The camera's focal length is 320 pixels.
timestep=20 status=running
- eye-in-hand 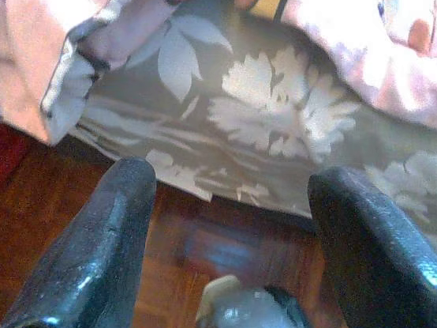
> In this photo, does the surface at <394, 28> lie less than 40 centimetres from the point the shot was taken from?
yes
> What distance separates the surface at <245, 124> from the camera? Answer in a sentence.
Looking through the camera, the surface at <245, 124> is about 26.1 centimetres away.
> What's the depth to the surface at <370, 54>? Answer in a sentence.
The surface at <370, 54> sits 19.4 centimetres from the camera.
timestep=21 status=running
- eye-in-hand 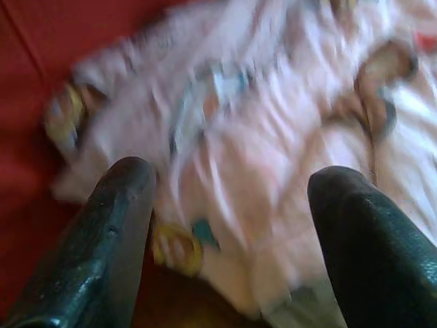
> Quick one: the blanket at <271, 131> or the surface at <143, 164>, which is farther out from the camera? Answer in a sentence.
Seen from the camera, of the surface at <143, 164> and the blanket at <271, 131> the further one is the blanket at <271, 131>.
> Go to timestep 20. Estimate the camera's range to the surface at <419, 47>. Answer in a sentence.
Looking through the camera, the surface at <419, 47> is about 19.9 centimetres away.
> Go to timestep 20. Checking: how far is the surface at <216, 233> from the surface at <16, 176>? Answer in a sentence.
From the surface at <216, 233> to the surface at <16, 176> it is 38.6 centimetres.
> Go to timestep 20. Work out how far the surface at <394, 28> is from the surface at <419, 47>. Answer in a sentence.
The distance from the surface at <394, 28> to the surface at <419, 47> is 1.9 centimetres.
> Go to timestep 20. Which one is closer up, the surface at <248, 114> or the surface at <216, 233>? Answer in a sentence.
Of the surface at <216, 233> and the surface at <248, 114>, the one nearer the lens is the surface at <248, 114>.
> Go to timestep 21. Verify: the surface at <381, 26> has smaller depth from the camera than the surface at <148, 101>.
no
